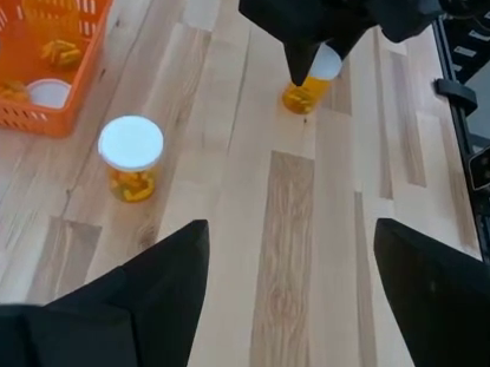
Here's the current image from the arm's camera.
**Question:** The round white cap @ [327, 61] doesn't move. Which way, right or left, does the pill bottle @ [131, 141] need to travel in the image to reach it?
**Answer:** Right

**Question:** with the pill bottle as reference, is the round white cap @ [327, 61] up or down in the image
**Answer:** Up

